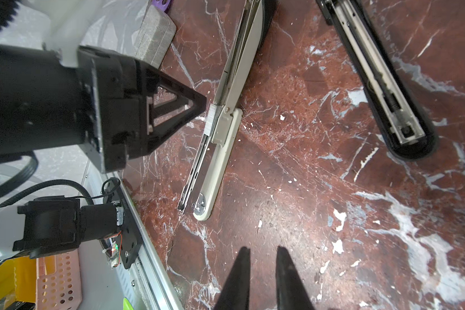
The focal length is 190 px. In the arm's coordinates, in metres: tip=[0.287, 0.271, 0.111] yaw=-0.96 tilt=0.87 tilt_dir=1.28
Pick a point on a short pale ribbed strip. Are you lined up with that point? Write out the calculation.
Short pale ribbed strip: pixel (210, 118)
Going straight down, the gripper lands at: (324, 221)
Error right in the picture ≈ -0.125 m
Error up in the picture ≈ 0.106 m
Picture right, in the arm's axes = (cos(yaw), sin(yaw)) = (cos(-0.96), sin(-0.96)) = (0.574, -0.819)
Picture up, in the arm's axes = (-sin(yaw), cos(yaw)) = (0.819, 0.574)
Move = error right × picture right + error up × picture up = -0.125 × (0.574, -0.819) + 0.106 × (0.819, 0.574) = (0.015, 0.163) m
New position = tip + move = (0.287, 0.271) + (0.015, 0.163) = (0.302, 0.434) m
Distance to move = √(0.015² + 0.163²) = 0.164 m
Lined up (within 0.02 m)? 0.164 ≥ 0.02, so no
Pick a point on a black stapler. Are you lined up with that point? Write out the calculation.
Black stapler: pixel (379, 70)
Going straight down, the gripper lands at: (324, 221)
Error right in the picture ≈ 0.055 m
Error up in the picture ≈ 0.107 m
Picture right, in the arm's axes = (cos(yaw), sin(yaw)) = (cos(-0.96), sin(-0.96)) = (0.574, -0.819)
Picture up, in the arm's axes = (-sin(yaw), cos(yaw)) = (0.819, 0.574)
Move = error right × picture right + error up × picture up = 0.055 × (0.574, -0.819) + 0.107 × (0.819, 0.574) = (0.119, 0.016) m
New position = tip + move = (0.287, 0.271) + (0.119, 0.016) = (0.406, 0.287) m
Distance to move = √(0.119² + 0.016²) = 0.120 m
Lined up (within 0.02 m)? 0.120 ≥ 0.02, so no
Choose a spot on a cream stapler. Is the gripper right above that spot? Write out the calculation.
Cream stapler: pixel (219, 139)
Going straight down, the gripper lands at: (324, 221)
Error right in the picture ≈ -0.119 m
Error up in the picture ≈ 0.082 m
Picture right, in the arm's axes = (cos(yaw), sin(yaw)) = (cos(-0.96), sin(-0.96)) = (0.574, -0.819)
Picture up, in the arm's axes = (-sin(yaw), cos(yaw)) = (0.819, 0.574)
Move = error right × picture right + error up × picture up = -0.119 × (0.574, -0.819) + 0.082 × (0.819, 0.574) = (-0.001, 0.145) m
New position = tip + move = (0.287, 0.271) + (-0.001, 0.145) = (0.286, 0.416) m
Distance to move = √((-0.001)² + 0.145²) = 0.145 m
Lined up (within 0.02 m)? 0.145 ≥ 0.02, so no
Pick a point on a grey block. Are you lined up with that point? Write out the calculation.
Grey block: pixel (155, 35)
Going straight down, the gripper lands at: (324, 221)
Error right in the picture ≈ -0.280 m
Error up in the picture ≈ 0.282 m
Picture right, in the arm's axes = (cos(yaw), sin(yaw)) = (cos(-0.96), sin(-0.96)) = (0.574, -0.819)
Picture up, in the arm's axes = (-sin(yaw), cos(yaw)) = (0.819, 0.574)
Move = error right × picture right + error up × picture up = -0.280 × (0.574, -0.819) + 0.282 × (0.819, 0.574) = (0.070, 0.391) m
New position = tip + move = (0.287, 0.271) + (0.070, 0.391) = (0.357, 0.662) m
Distance to move = √(0.070² + 0.391²) = 0.397 m
Lined up (within 0.02 m)? 0.397 ≥ 0.02, so no
